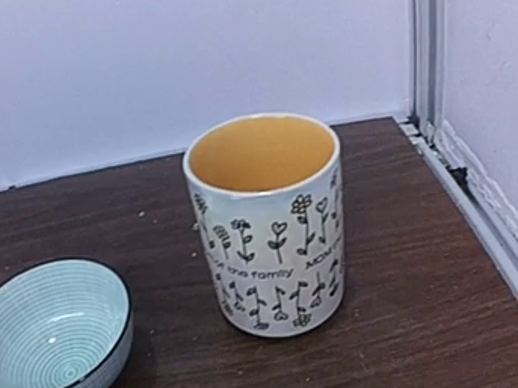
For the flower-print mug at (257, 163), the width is 8.0 cm.
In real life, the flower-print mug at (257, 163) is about 14.0 cm long.
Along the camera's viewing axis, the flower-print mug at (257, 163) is 32.6 cm out.
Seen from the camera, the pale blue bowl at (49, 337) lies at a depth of 33.6 cm.
